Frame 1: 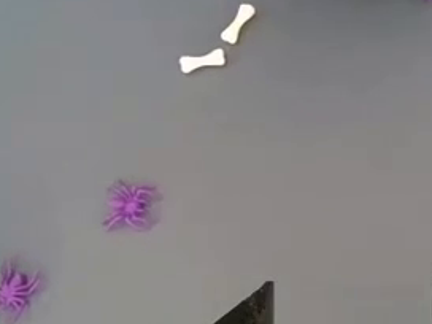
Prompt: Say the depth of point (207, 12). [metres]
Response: The depth is 0.310 m.

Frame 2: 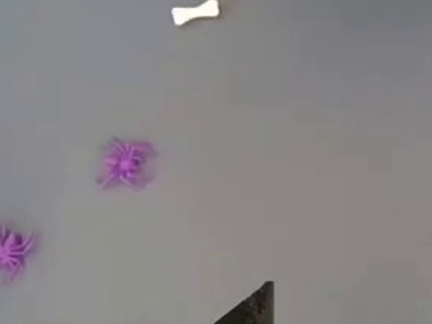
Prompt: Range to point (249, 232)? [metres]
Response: The depth is 0.246 m.

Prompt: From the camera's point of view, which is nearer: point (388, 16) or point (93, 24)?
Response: That would be point (388, 16).

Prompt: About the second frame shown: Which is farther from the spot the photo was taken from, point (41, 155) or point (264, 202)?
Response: Farther: point (41, 155)

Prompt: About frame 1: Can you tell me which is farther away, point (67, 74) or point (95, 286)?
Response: Point (67, 74) lies farther out.

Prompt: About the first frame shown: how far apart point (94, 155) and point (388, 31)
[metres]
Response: It comes to 0.174 m.

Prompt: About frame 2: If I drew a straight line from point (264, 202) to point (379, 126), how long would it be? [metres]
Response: 0.067 m

